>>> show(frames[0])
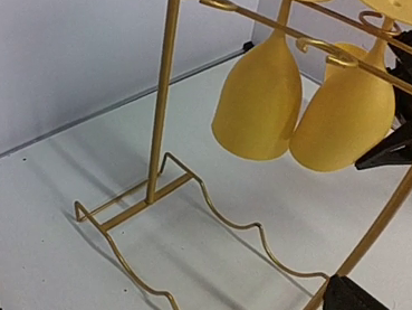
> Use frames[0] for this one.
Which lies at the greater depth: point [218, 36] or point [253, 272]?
point [218, 36]
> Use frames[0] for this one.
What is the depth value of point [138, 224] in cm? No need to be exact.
50
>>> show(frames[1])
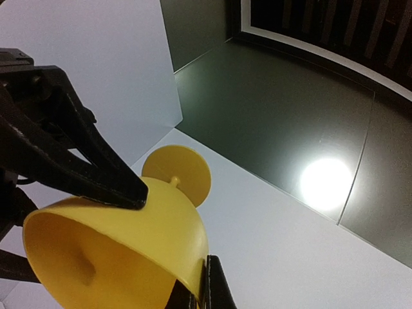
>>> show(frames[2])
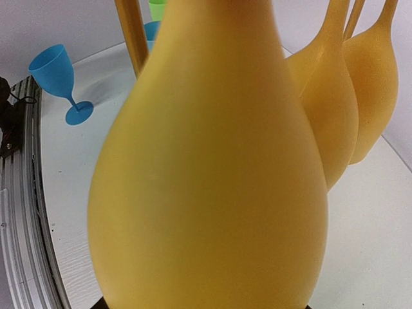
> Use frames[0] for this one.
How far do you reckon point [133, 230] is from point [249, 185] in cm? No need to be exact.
19
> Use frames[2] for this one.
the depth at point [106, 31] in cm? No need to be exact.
57
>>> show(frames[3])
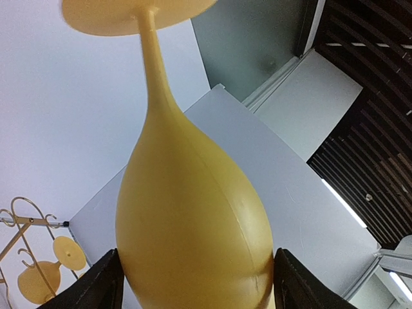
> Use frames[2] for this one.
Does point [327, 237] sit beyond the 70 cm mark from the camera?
no
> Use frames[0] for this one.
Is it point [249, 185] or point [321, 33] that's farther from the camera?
point [321, 33]
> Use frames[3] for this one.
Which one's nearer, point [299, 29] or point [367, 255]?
point [367, 255]
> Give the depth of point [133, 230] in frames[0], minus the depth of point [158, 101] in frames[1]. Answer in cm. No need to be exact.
-19
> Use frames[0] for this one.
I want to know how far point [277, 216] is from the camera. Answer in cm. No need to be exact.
54
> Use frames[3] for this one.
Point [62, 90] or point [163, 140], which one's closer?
point [163, 140]
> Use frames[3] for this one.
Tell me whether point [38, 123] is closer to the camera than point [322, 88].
yes
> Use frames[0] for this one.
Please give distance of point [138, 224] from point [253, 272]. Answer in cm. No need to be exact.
16
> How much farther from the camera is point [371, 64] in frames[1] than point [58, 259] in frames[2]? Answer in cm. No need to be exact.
72
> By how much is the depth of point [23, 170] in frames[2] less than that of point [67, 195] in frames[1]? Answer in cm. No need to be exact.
17
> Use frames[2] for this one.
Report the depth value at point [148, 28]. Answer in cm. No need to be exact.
35
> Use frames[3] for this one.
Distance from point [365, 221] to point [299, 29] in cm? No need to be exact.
265
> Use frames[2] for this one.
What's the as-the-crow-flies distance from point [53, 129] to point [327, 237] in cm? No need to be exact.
59
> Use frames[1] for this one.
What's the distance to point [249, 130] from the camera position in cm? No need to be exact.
86
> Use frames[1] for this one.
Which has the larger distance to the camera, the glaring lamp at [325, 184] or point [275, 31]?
point [275, 31]
